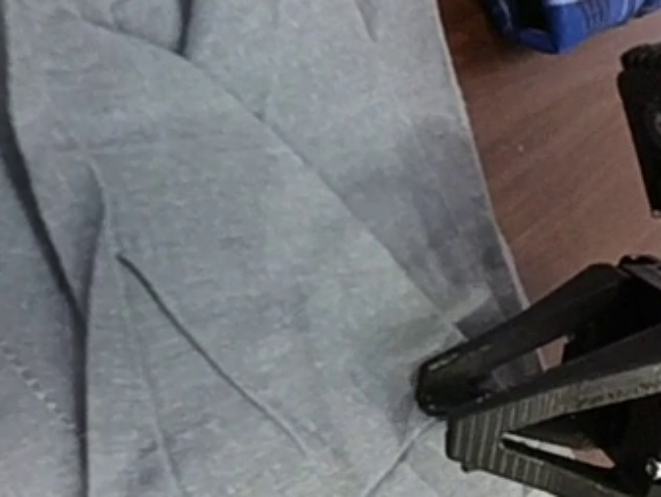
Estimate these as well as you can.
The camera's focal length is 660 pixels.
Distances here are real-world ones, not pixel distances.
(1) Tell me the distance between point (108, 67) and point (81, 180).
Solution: 2.9 centimetres.
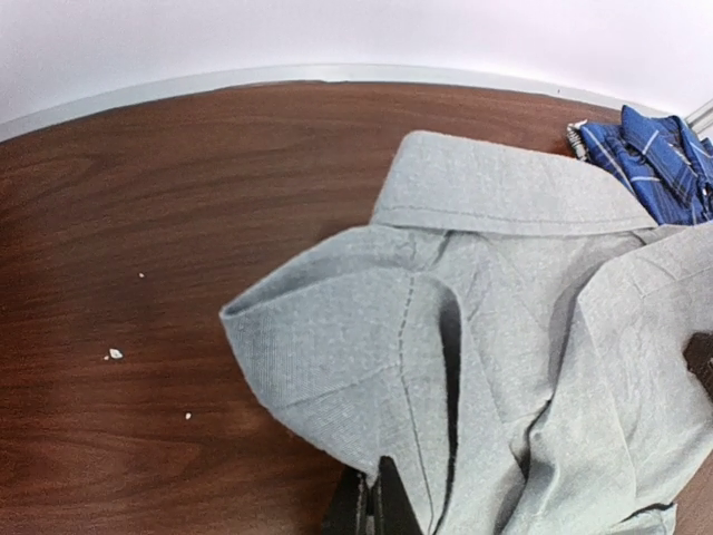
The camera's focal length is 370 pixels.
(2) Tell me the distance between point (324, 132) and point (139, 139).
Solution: 13.0 centimetres.
